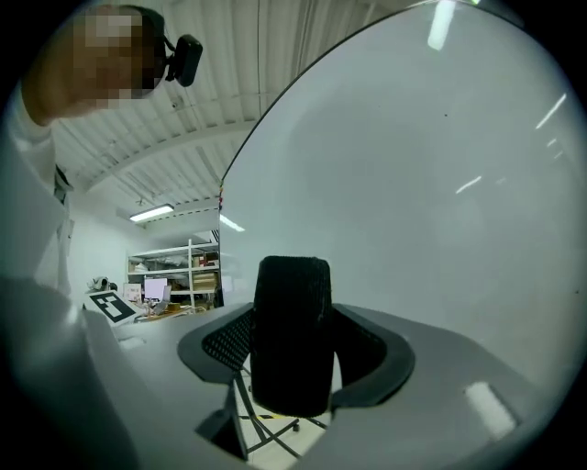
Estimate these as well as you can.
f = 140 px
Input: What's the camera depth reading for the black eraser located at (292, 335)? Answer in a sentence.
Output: From the look of it, the black eraser located at (292, 335) is 0.086 meters from the camera.
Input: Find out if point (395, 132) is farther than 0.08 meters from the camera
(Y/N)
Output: Y
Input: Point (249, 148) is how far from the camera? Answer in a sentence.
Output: Along the camera's viewing axis, point (249, 148) is 0.475 meters out.
